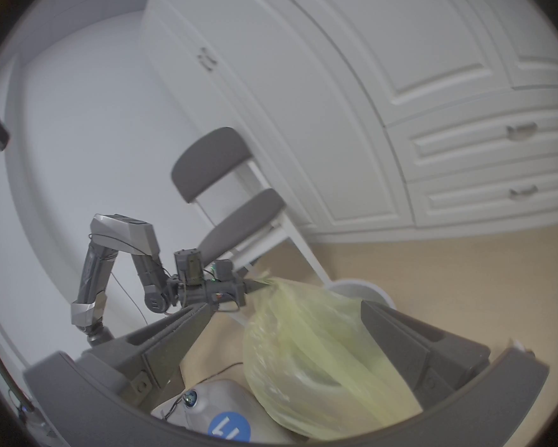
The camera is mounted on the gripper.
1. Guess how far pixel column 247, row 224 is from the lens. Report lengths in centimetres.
Around 41.1 centimetres
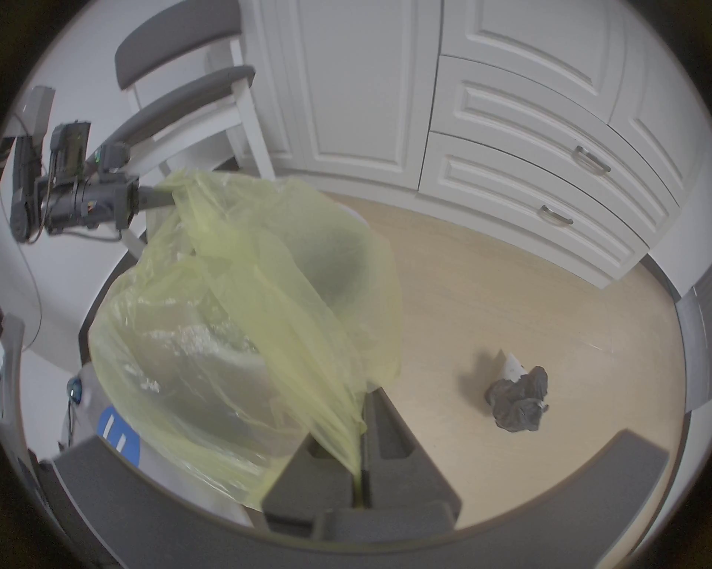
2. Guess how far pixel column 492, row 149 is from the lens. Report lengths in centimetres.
Around 33.1 centimetres
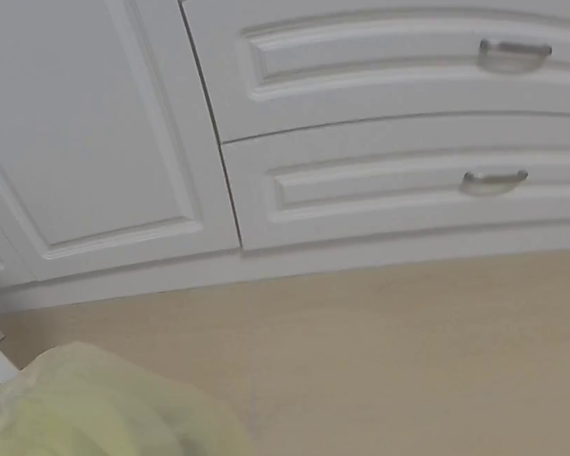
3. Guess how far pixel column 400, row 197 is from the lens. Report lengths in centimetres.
Around 57.1 centimetres
